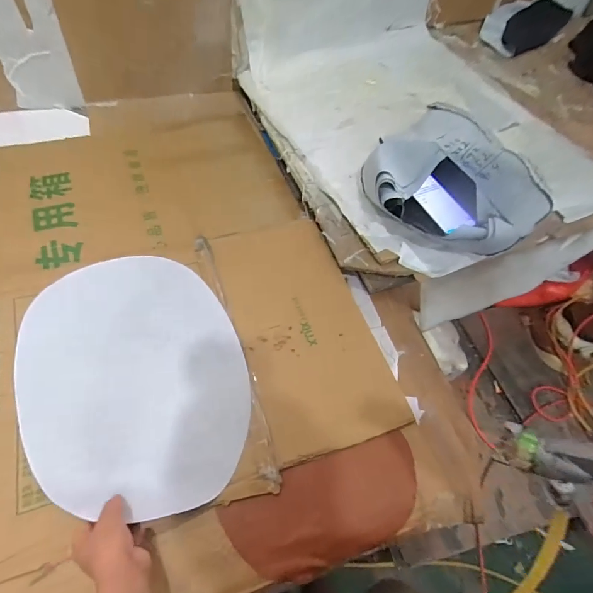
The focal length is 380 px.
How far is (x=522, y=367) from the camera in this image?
4.859 ft

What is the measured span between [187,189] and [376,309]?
0.493 meters

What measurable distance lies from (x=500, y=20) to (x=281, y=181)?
34.21 inches

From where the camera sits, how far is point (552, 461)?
26.4 cm

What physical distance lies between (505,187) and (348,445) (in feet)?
1.708

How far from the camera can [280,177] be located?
2.897 feet

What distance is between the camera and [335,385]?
24.59 inches

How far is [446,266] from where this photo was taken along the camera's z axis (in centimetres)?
72.4

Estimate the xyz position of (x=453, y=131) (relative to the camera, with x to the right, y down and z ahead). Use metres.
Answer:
(0.290, -0.305, 0.738)

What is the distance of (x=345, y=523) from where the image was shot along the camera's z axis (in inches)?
21.19

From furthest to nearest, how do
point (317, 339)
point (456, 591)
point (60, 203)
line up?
point (456, 591), point (60, 203), point (317, 339)

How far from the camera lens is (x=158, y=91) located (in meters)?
1.039

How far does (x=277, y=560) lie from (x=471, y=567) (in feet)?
2.961

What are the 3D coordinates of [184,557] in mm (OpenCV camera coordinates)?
(-147, 341, 482)

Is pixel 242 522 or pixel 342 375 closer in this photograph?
pixel 242 522

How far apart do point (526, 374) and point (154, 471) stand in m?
1.425

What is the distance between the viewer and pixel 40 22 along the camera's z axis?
34.24 inches

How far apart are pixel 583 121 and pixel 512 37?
34.9 cm

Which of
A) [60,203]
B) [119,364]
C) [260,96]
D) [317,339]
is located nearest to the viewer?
[119,364]

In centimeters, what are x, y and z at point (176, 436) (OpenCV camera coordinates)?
(-18.3, 21.3, 56.4)

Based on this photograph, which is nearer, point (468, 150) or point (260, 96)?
point (468, 150)

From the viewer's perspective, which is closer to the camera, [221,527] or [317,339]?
[221,527]

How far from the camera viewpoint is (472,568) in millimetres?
1105
